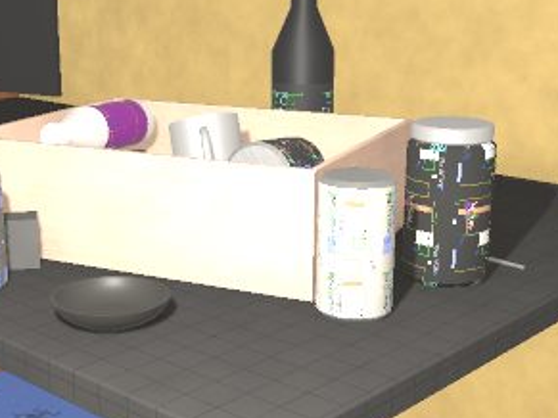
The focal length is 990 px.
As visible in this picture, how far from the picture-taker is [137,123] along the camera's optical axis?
1166 millimetres

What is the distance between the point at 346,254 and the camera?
826 mm

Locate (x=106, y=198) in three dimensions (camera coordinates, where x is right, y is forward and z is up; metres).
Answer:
(-0.168, 0.958, 0.010)

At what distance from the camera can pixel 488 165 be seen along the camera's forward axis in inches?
35.90

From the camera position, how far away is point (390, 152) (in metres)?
1.062

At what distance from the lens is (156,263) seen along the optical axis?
952 mm

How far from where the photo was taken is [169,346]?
0.787 meters

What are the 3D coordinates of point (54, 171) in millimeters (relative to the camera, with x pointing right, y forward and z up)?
(-223, 975, 37)

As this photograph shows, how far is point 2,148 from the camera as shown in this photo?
3.265 feet

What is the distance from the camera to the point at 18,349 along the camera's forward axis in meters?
0.783

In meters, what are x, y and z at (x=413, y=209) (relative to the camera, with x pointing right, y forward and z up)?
(0.125, 0.931, -0.001)

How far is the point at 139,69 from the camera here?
6.089 feet
